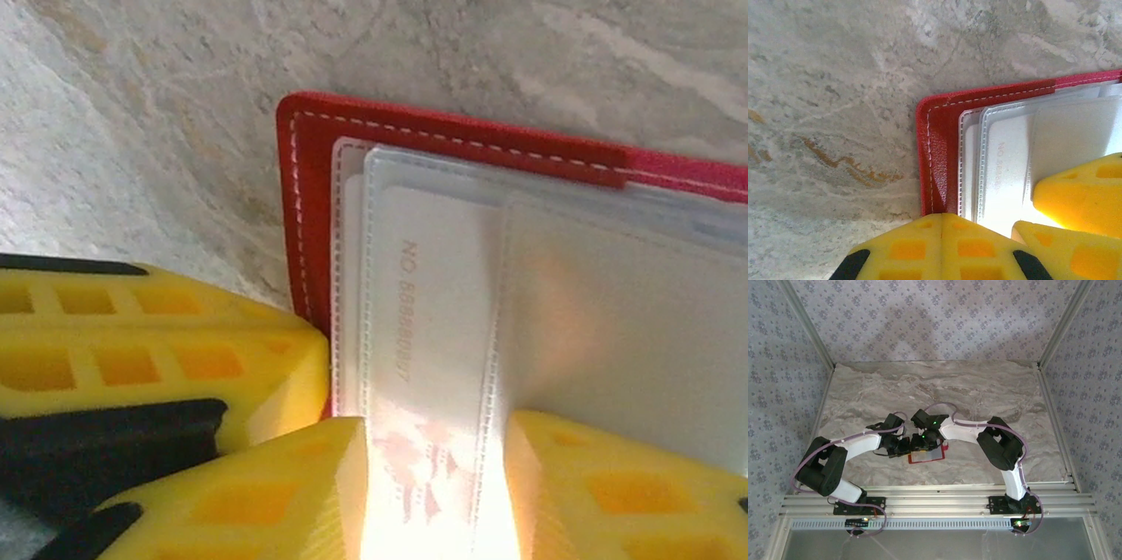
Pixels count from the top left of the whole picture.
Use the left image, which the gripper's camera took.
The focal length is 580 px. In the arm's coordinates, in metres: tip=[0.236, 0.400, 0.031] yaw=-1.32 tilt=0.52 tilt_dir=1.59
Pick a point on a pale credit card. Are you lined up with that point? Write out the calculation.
Pale credit card: pixel (432, 296)
Going straight down, the gripper lands at: (455, 420)
Offset right in the image ≈ -0.004 m
Offset up in the image ≈ 0.023 m
Image right, in the arm's axes = (cos(yaw), sin(yaw)) = (cos(-1.32), sin(-1.32)) = (0.248, -0.969)
Image up, in the arm's axes = (-sin(yaw), cos(yaw)) = (0.969, 0.248)
Move = offset right × image right + offset up × image up = -0.004 × (0.248, -0.969) + 0.023 × (0.969, 0.248) = (0.021, 0.010) m
Target = tip + move = (0.236, 0.400) + (0.021, 0.010) = (0.257, 0.410) m
Length of the move = √(0.021² + 0.010²) = 0.023 m
Lined up (within 0.02 m)? 0.023 ≥ 0.02, so no
